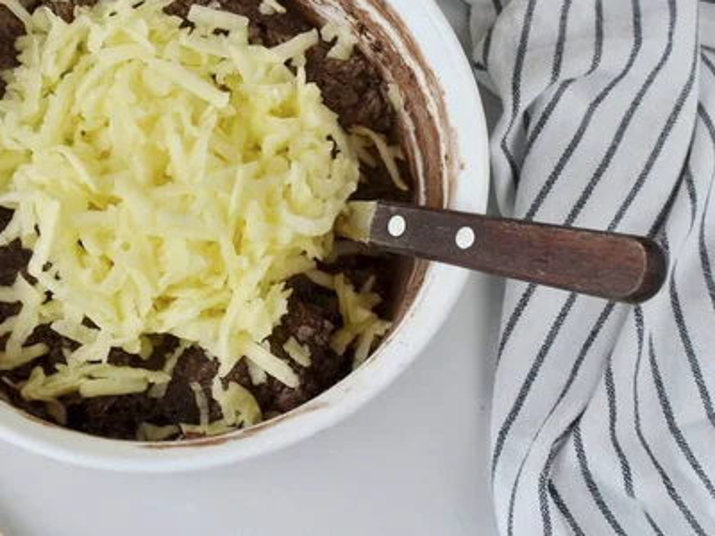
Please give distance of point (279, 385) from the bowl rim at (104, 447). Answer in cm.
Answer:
I get 7.3 centimetres.
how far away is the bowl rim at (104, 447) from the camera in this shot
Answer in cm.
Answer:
Somewhere near 66.8 centimetres.
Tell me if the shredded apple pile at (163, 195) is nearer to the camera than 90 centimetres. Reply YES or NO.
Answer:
YES
